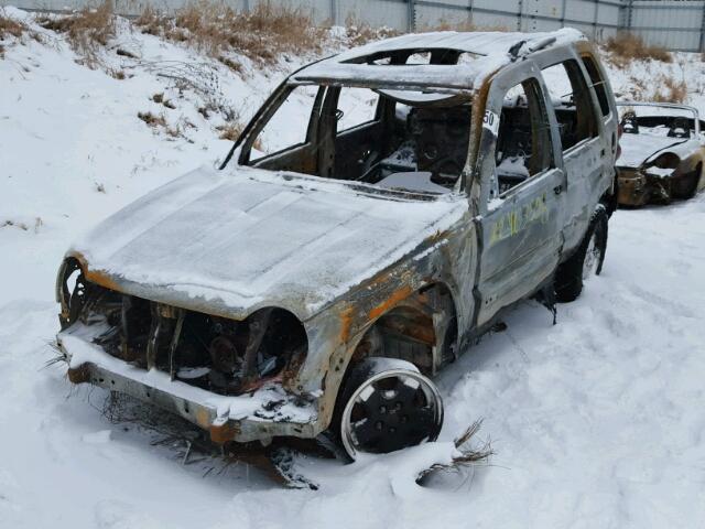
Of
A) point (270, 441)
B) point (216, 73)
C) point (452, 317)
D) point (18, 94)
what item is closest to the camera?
point (270, 441)

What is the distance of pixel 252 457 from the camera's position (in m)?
3.40

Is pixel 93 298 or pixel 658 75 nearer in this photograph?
pixel 93 298

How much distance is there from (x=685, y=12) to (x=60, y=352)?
2409 cm

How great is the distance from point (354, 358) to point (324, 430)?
1.31 ft

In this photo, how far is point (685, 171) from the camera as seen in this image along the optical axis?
28.1 feet

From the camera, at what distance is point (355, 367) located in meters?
3.40

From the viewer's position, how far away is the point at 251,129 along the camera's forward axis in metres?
4.74

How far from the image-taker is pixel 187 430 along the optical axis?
364 cm

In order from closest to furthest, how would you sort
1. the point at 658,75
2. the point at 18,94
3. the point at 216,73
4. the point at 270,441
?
the point at 270,441
the point at 18,94
the point at 216,73
the point at 658,75

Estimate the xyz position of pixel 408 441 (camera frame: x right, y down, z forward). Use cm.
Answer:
(27, 85, 355)

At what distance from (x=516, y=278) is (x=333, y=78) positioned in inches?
63.0

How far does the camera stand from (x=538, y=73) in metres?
4.43

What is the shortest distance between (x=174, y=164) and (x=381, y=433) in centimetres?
503

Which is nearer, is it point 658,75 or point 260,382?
point 260,382

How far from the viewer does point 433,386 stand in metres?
3.53

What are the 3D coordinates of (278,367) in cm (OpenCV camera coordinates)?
(-33, 46, 329)

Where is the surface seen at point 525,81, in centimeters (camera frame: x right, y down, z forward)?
(103, -108, 438)

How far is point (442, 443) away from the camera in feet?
11.2

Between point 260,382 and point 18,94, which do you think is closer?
point 260,382

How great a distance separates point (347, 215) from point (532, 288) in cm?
151

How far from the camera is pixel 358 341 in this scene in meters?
3.20

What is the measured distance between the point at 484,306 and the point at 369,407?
977mm
